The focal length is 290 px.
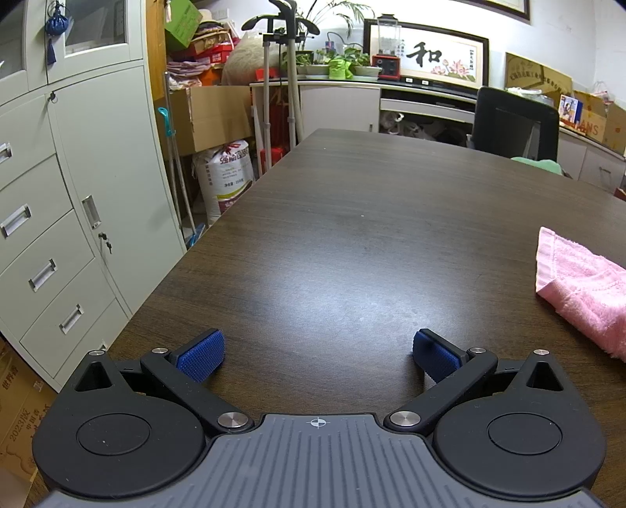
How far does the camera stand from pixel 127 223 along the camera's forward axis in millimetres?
850

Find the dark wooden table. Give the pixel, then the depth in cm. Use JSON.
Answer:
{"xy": [352, 235], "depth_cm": 24.3}

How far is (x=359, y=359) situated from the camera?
0.493ft

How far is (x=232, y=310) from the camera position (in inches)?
6.98

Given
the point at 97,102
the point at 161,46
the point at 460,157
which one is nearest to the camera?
the point at 460,157

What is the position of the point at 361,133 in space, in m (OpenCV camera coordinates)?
(0.080, -0.253, 0.524)

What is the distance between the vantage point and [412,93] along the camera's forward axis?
128.8 centimetres

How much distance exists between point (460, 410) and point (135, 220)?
3.610 feet

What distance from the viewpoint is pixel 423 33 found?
1.392m

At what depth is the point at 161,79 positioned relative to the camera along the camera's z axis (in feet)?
3.974

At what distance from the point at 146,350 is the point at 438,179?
36.5 cm

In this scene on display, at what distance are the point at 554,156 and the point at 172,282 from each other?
1529 mm

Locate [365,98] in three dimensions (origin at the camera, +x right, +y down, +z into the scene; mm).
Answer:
(229, -841, 1301)

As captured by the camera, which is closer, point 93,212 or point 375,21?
point 93,212

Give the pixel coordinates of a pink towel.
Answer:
(587, 288)

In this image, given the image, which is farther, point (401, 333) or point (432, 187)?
point (432, 187)

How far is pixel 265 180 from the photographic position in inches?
13.30

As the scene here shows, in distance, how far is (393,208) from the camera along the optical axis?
0.922 ft

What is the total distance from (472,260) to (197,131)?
1.328 metres
